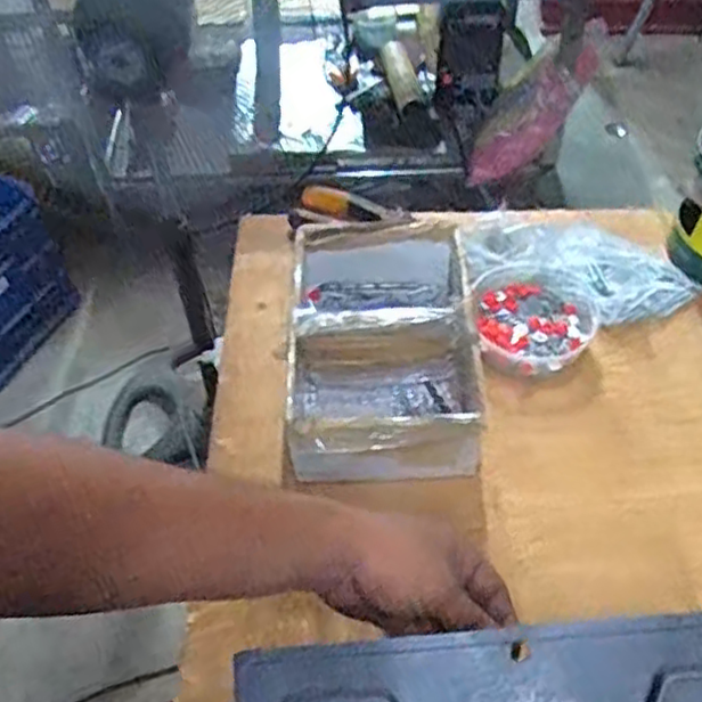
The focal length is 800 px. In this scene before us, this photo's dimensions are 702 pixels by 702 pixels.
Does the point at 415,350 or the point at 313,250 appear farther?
the point at 313,250

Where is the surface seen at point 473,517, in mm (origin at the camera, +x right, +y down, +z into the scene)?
(94, 128, 613)

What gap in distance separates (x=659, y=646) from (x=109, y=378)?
1.516 metres

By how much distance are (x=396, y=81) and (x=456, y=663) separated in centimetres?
168.6

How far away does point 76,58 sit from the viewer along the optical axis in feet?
6.054

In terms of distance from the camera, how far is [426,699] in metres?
0.410

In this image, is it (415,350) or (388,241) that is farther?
(388,241)

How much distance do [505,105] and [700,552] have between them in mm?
1383

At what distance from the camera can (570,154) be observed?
220.2 centimetres

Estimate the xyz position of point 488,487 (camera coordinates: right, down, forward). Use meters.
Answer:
(0.108, 0.107, 0.628)

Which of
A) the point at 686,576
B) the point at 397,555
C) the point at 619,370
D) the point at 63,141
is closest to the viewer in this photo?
the point at 397,555

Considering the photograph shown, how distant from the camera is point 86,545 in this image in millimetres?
393

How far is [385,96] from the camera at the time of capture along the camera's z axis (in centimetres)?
191.4

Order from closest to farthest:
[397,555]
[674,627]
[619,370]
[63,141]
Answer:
1. [674,627]
2. [397,555]
3. [619,370]
4. [63,141]

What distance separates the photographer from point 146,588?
41.9 cm

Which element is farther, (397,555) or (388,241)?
(388,241)

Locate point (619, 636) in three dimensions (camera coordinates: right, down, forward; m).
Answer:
(0.138, 0.146, 0.405)

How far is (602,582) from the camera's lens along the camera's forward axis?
1.911 feet

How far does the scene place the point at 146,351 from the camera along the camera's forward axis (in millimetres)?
1799

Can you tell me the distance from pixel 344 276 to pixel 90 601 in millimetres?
412

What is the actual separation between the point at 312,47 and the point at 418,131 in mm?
369

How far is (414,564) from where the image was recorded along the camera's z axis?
0.466 metres

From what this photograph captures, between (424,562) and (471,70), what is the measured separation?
1.605 meters
